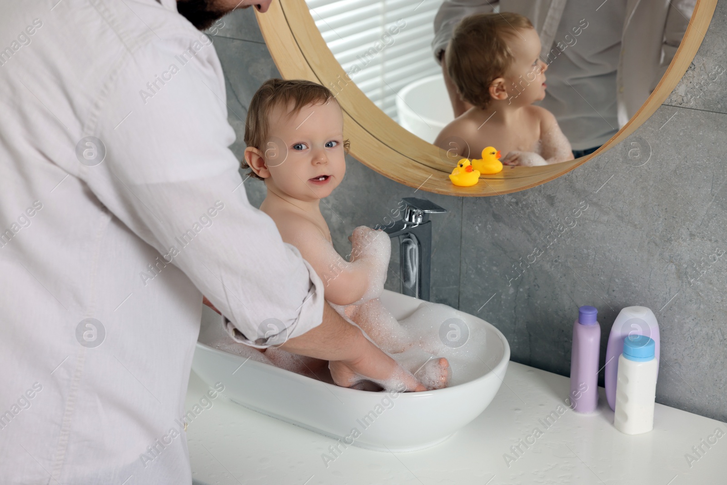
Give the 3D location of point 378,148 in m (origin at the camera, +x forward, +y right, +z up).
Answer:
(1.34, 0.03, 0.19)

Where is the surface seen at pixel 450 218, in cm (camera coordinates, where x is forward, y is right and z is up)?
(127, 17, 5)

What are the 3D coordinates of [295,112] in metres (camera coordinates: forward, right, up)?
(1.03, -0.11, 0.20)

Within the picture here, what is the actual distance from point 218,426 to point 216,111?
2.14ft

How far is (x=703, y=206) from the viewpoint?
39.0 inches

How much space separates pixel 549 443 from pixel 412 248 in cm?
39

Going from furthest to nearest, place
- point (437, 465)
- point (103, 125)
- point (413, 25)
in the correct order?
point (413, 25) → point (437, 465) → point (103, 125)

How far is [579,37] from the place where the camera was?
41.6 inches

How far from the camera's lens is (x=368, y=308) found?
118cm

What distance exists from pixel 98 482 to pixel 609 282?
0.83 meters

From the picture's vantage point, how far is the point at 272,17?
134 cm

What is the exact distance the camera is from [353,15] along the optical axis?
1349 mm

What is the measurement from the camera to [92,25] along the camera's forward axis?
0.57 m

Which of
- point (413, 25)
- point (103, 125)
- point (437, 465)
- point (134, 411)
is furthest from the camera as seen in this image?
point (413, 25)

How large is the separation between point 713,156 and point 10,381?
0.95 metres

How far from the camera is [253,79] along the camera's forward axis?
1457 mm

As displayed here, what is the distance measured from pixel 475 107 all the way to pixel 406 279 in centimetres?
34

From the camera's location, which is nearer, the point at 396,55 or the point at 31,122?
the point at 31,122

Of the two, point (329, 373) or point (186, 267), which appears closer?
point (186, 267)

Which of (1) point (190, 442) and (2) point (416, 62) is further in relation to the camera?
(2) point (416, 62)

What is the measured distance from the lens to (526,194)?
1157 millimetres

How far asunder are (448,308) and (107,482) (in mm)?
630

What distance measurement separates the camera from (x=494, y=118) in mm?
1197
